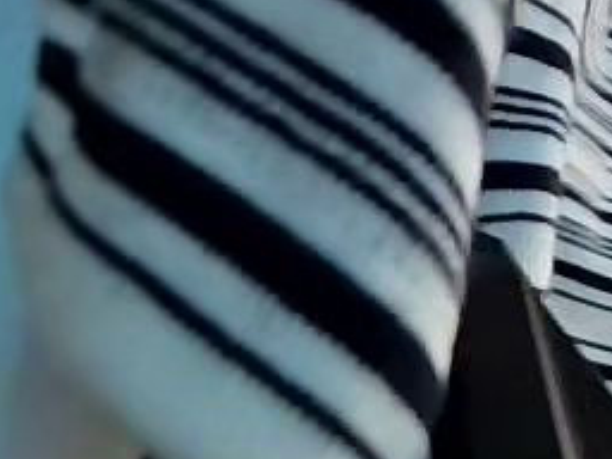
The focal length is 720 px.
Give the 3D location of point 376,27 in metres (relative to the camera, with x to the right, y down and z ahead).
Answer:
(0.006, -0.017, 0.061)

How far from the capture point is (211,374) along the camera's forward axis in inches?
2.52

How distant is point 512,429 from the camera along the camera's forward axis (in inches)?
2.39

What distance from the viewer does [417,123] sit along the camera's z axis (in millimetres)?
62

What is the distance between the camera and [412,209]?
62 mm

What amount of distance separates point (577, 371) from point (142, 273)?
0.133 feet

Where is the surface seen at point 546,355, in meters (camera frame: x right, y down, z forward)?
(0.023, 0.012, 0.067)

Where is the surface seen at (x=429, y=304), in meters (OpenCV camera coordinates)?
(0.011, 0.007, 0.063)

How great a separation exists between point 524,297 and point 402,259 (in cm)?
1.9

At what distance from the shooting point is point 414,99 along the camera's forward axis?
6.2 cm

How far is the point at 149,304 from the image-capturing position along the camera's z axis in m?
0.067

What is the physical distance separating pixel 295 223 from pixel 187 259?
0.034ft

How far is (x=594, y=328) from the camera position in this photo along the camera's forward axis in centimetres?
16.6

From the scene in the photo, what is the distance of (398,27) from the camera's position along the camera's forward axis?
61 mm

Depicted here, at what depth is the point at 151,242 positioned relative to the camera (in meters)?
0.067
